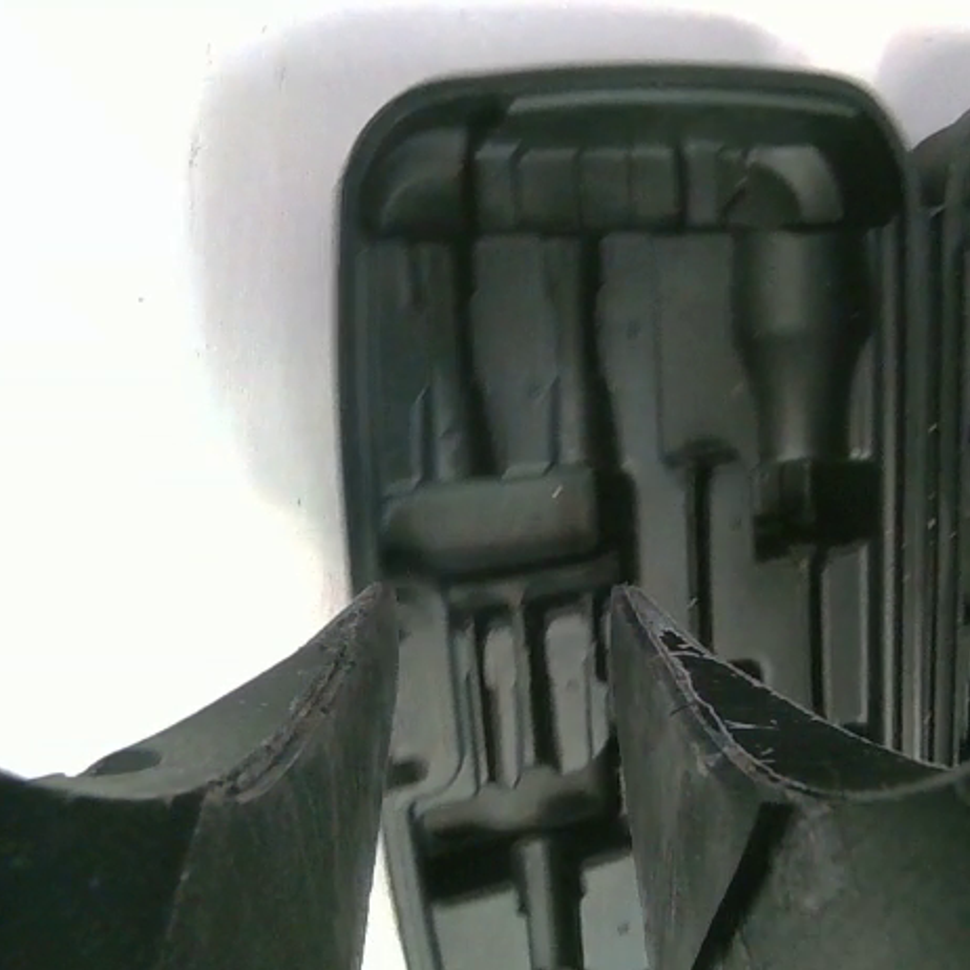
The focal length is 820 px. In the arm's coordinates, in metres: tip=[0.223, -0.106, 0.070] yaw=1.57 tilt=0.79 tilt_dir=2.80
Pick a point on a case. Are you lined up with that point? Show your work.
Case: at (691, 341)
Where the gripper would land if it went straight down: (459, 572)
Offset right in the image ≈ 0.063 m
Offset up in the image ≈ 0.050 m
Image right, in the arm's axes = (cos(yaw), sin(yaw)) = (cos(1.57), sin(1.57)) = (0.001, 1.000)
Image up, in the arm's axes = (-sin(yaw), cos(yaw)) = (-1.000, 0.001)
Move = offset right × image right + offset up × image up = 0.063 × (0.001, 1.000) + 0.050 × (-1.000, 0.001) = (-0.050, 0.063) m
Target = tip + move = (0.223, -0.106) + (-0.050, 0.063) = (0.173, -0.043) m
Distance to move = √((-0.050)² + 0.063²) = 0.080 m
Lined up (within 0.02 m)? 0.080 ≥ 0.02, so no
